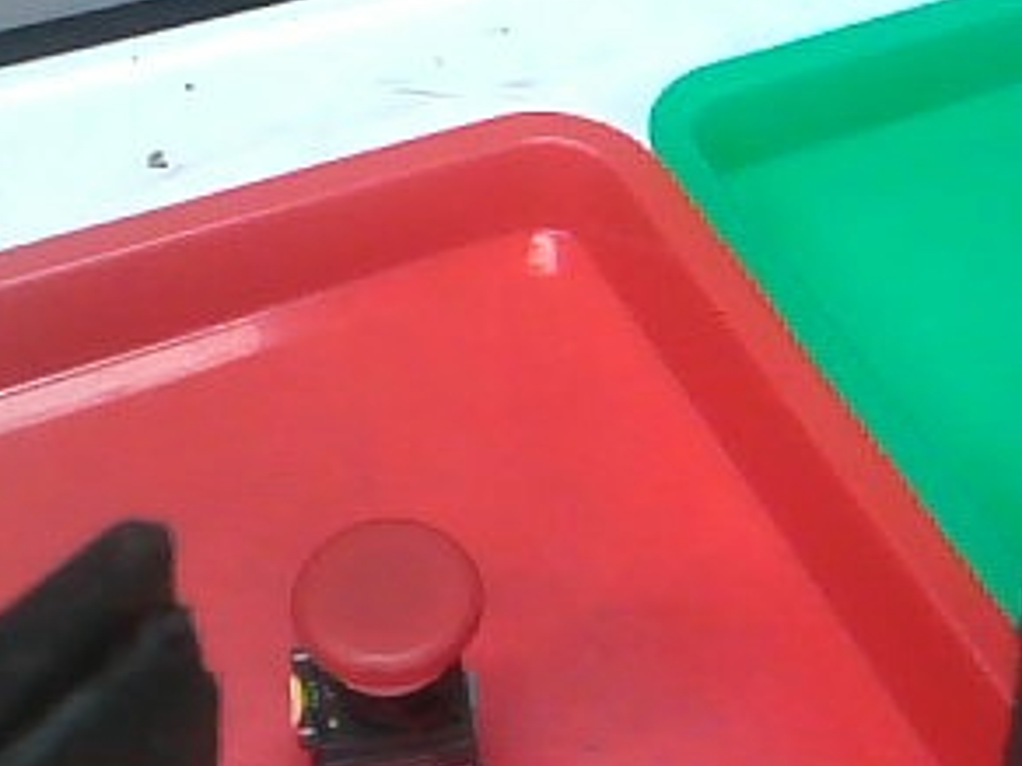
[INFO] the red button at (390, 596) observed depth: 343 millimetres
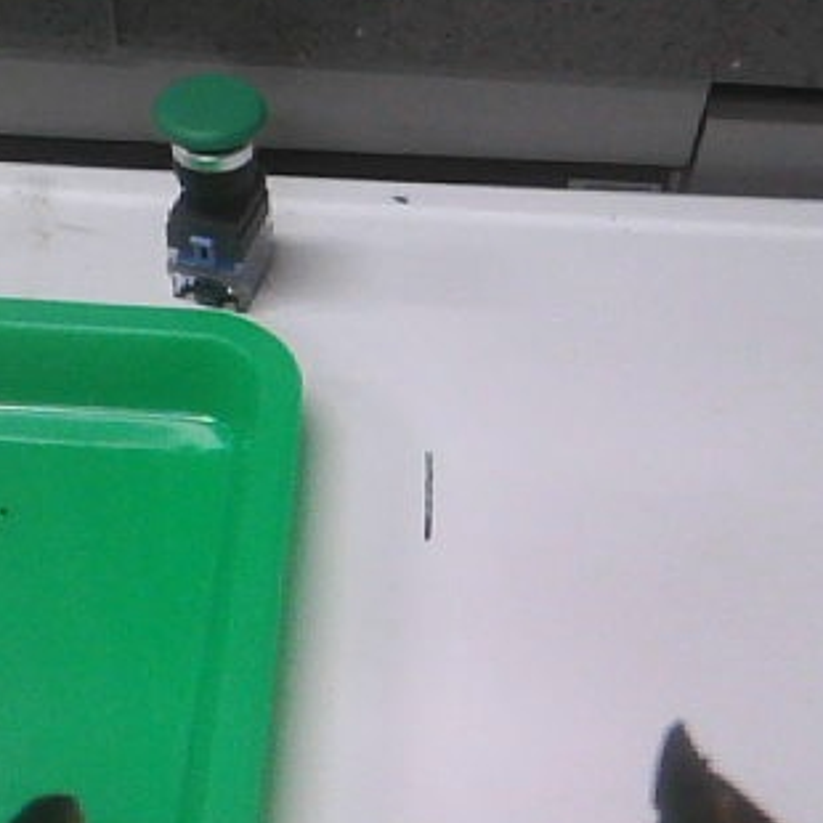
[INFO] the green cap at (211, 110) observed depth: 439 millimetres
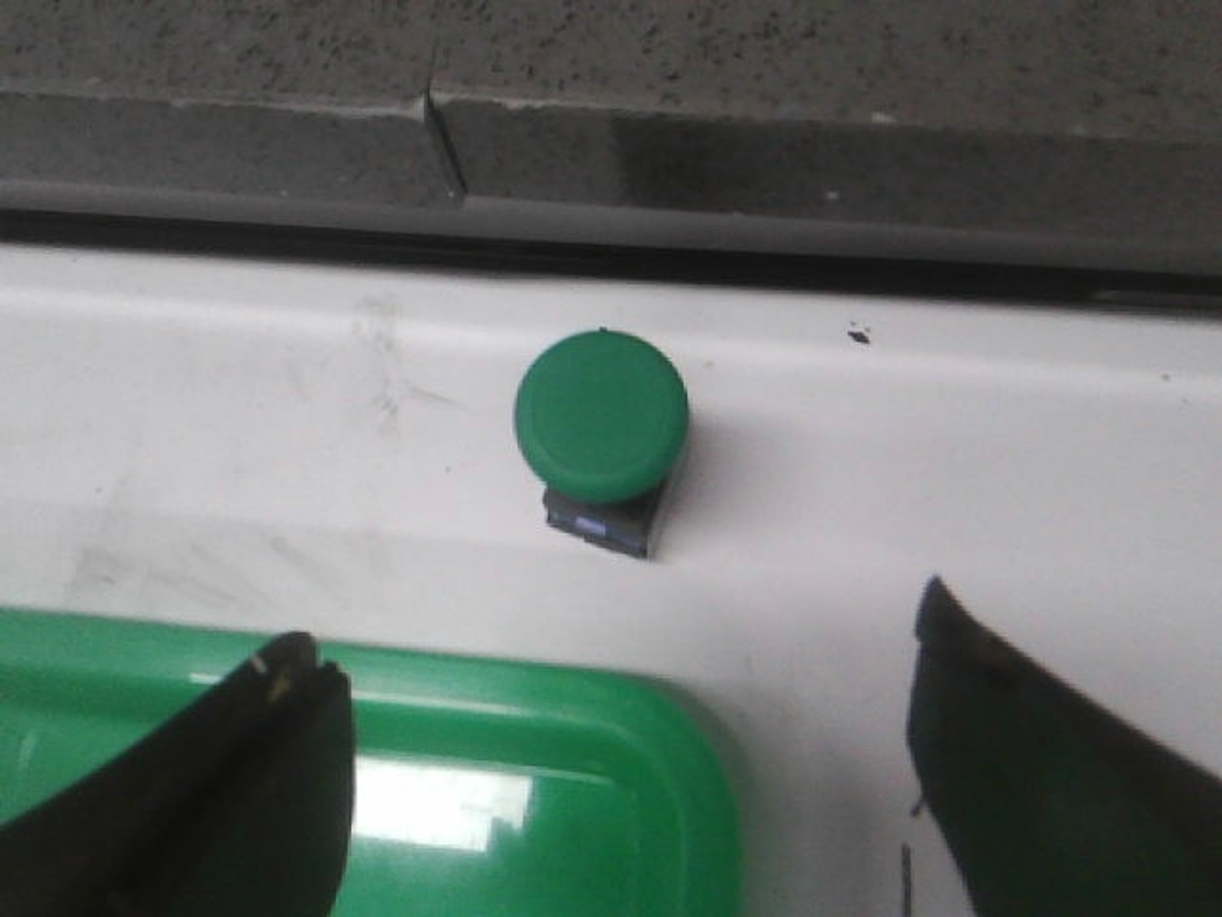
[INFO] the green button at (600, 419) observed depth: 204 millimetres
